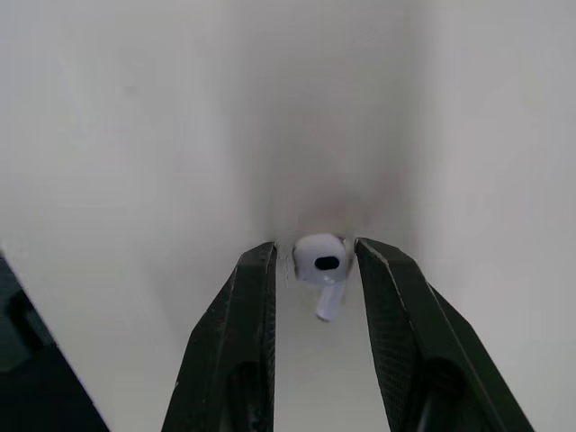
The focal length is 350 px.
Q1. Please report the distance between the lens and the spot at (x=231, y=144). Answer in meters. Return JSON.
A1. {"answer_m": 0.089}

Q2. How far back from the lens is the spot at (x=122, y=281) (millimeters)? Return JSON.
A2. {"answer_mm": 103}

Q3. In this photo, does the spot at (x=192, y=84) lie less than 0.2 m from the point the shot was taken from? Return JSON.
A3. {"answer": true}

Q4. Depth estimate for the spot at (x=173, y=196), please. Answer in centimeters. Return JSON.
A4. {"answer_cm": 9.3}

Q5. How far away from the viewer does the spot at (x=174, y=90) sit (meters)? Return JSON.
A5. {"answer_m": 0.082}

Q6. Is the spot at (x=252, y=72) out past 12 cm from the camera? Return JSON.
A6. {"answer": false}

